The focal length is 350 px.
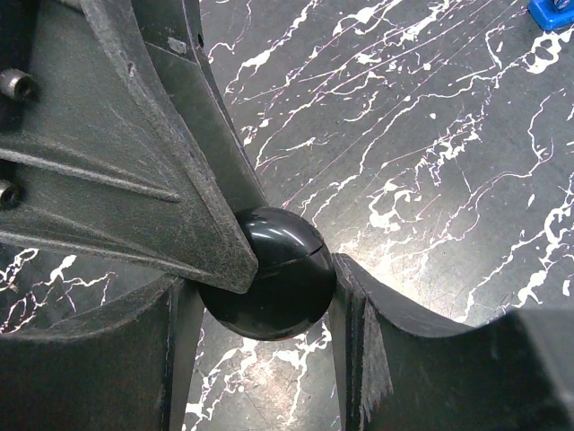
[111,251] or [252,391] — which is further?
[252,391]

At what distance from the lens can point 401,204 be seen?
28.7 centimetres

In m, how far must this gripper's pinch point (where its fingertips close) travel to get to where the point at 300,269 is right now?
0.035

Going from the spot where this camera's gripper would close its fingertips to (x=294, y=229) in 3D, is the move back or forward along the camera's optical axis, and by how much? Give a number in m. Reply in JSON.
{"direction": "back", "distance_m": 0.033}

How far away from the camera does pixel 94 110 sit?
3.38 inches

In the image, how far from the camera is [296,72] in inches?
12.92

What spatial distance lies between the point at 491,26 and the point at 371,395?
0.353 meters

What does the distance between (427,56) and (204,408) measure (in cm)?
35.1

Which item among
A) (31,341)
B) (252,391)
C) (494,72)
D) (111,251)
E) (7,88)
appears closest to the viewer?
(31,341)

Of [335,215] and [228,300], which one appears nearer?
[228,300]

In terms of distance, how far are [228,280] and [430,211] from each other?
0.217 meters

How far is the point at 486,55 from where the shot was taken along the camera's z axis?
0.307m

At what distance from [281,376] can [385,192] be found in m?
0.167

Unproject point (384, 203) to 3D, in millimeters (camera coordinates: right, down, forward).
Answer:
(79, -13, 288)

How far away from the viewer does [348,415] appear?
0.112 metres

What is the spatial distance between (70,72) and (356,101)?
0.267 metres

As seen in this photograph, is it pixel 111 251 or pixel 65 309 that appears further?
pixel 65 309

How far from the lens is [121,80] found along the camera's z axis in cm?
8.2

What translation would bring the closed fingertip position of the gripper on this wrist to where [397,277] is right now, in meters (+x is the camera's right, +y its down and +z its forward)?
(0.094, 0.029, 0.124)

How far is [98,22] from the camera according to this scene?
2.93 inches

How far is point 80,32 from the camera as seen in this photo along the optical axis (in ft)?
0.257

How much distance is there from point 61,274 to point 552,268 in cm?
40.3

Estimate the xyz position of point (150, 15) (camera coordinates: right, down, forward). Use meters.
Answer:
(-0.036, -0.053, 0.092)

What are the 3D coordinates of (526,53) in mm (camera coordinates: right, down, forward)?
(208, -143, 303)

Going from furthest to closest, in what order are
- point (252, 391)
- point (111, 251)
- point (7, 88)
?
point (252, 391), point (111, 251), point (7, 88)

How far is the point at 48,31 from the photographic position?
78 mm

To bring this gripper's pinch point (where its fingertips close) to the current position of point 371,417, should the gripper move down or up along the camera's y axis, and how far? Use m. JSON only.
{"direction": "down", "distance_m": 0.032}
